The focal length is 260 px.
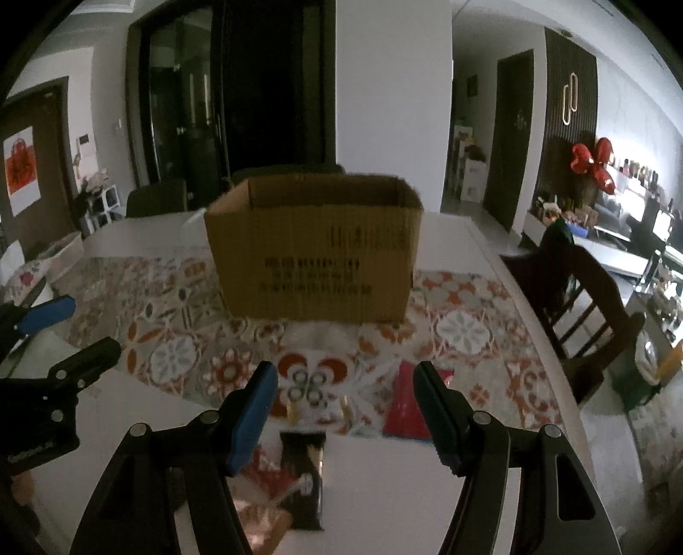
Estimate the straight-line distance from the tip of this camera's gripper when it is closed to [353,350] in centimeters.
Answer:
16.5

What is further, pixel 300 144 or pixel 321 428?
pixel 300 144

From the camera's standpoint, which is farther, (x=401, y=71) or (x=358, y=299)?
(x=401, y=71)

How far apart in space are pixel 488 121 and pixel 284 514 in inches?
152.07

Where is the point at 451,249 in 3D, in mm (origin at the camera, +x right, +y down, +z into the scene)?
(208, -87, 484)

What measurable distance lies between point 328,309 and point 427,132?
1.243m

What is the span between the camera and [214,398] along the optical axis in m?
0.234

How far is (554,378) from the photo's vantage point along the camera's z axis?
0.237 meters

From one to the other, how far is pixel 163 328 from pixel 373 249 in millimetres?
309

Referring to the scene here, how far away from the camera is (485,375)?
0.255 meters

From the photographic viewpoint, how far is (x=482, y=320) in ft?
1.071

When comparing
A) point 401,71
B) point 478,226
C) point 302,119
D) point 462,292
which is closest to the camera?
point 462,292

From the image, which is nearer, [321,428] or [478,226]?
[321,428]

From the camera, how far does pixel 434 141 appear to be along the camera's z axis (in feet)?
3.735

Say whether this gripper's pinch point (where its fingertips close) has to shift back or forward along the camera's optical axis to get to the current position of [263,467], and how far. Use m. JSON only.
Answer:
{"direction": "forward", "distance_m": 0.034}

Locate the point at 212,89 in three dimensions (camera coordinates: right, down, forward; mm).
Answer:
(-810, -1247, 1085)

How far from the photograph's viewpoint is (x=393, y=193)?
0.355 metres

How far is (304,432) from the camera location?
212 millimetres

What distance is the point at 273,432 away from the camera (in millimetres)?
211

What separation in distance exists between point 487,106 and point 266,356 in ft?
12.700

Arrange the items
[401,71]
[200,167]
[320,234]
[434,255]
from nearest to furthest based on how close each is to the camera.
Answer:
[320,234], [434,255], [401,71], [200,167]

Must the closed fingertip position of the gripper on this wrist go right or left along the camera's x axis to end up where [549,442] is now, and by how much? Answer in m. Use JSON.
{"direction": "right", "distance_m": 0.062}

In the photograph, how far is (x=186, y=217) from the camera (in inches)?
26.65

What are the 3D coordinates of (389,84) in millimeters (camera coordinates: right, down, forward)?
(213, -1028, 980)

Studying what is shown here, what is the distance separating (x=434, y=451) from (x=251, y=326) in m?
0.254

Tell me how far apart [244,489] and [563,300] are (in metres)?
0.683

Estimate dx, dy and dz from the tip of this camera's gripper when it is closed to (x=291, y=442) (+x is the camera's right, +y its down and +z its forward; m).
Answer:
(-0.047, 0.089, 0.066)
